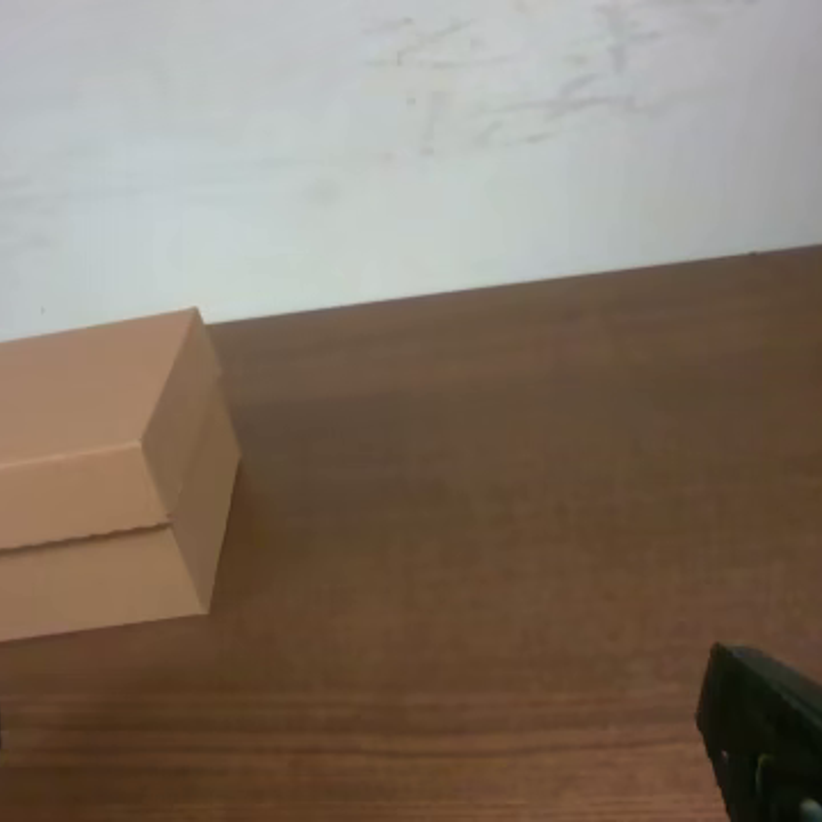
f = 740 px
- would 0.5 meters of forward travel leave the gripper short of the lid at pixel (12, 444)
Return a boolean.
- False
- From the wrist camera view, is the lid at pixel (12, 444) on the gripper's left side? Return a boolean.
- True
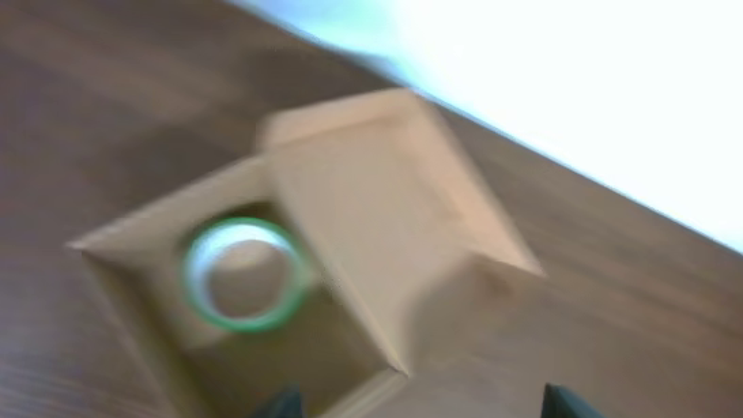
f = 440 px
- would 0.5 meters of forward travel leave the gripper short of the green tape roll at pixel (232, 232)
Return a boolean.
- False
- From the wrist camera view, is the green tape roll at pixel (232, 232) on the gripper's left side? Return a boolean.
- True
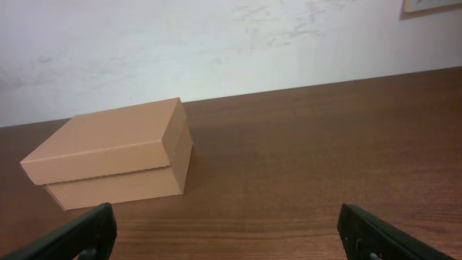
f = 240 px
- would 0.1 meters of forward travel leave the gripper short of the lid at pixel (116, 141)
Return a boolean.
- True
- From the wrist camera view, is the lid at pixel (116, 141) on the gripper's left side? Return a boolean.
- True
